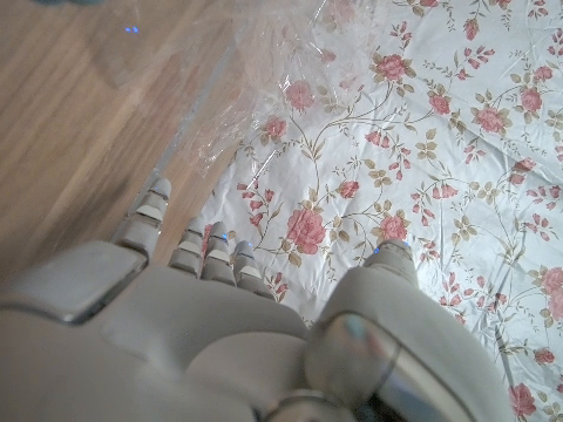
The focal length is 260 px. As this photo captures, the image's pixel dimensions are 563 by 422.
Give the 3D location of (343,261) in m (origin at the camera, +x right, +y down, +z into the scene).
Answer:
(0.121, 0.097, 0.546)

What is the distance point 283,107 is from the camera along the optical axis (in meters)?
0.57

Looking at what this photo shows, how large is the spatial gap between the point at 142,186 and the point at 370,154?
50.5 centimetres

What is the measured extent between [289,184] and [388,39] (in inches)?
15.25

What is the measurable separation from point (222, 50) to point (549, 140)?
0.78 metres

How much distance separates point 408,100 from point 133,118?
2.035 feet

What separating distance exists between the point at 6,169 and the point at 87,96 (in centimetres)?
4.5

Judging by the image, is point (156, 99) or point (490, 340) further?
point (490, 340)

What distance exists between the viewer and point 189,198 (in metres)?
0.37

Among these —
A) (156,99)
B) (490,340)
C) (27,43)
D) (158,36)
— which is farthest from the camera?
(490,340)

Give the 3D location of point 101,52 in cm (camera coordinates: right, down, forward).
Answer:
(-8.2, -6.7, 11.1)

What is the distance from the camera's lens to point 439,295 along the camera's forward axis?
1.875 feet

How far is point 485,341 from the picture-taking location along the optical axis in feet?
1.91

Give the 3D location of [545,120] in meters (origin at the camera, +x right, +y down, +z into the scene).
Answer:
(0.583, -0.186, 0.669)

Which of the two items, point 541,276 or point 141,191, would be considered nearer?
point 141,191

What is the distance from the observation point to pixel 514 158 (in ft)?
2.13

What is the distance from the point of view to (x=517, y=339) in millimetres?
597

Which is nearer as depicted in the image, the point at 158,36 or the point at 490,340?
the point at 158,36

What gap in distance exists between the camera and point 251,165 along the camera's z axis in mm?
543

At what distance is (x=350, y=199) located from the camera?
22.43 inches

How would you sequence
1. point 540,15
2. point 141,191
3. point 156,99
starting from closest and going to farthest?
point 156,99, point 141,191, point 540,15

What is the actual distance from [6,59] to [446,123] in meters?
0.73

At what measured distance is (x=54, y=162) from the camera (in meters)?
0.11
